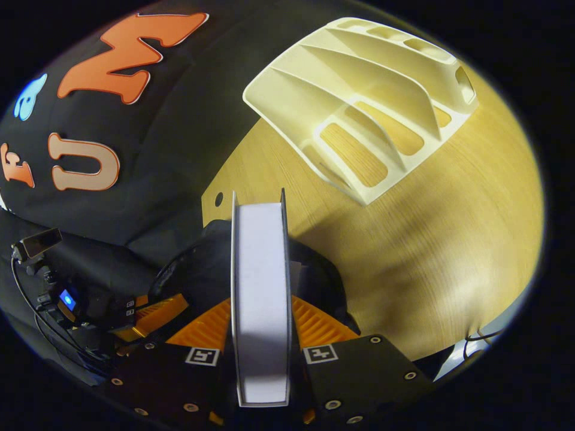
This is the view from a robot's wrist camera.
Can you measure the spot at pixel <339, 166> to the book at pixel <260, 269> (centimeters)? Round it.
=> 28 centimetres
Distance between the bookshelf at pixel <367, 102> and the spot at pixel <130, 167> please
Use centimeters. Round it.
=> 71 centimetres
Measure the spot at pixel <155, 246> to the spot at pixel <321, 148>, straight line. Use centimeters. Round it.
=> 95 centimetres
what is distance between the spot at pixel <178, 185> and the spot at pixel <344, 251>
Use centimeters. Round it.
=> 67 centimetres
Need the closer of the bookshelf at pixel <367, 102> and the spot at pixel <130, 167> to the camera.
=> The bookshelf at pixel <367, 102>
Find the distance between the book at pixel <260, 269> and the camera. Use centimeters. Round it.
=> 11 centimetres
